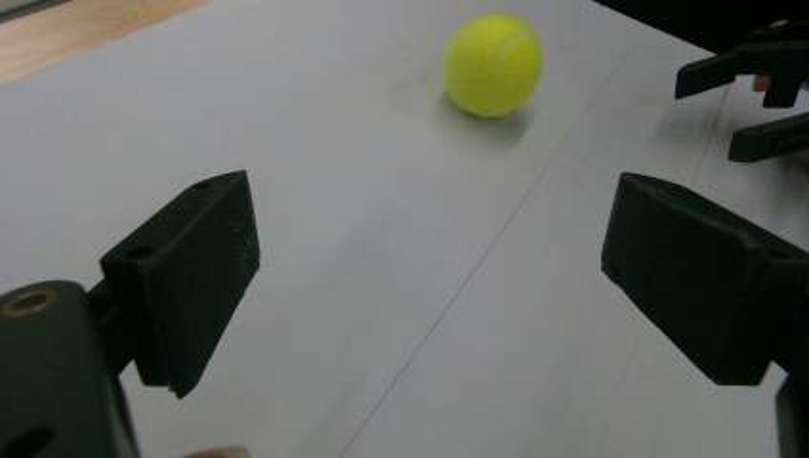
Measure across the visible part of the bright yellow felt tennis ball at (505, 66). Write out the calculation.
Actual size ≈ 6.2 cm
Edge pixels: (445, 66), (540, 66)
Apparent size = 540 − 445 = 95 px
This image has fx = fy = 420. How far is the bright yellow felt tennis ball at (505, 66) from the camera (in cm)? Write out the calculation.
Distance from the camera = focal length × actual size ÷ apparent size = 420 × 6.2 ÷ 95 = 27.4 cm
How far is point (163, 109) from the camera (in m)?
0.26
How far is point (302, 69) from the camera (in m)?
0.31
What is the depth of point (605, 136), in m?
0.32
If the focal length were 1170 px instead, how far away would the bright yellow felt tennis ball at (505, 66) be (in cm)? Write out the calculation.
Distance from the camera = focal length × actual size ÷ apparent size = 1170 × 6.2 ÷ 95 = 76.4 cm
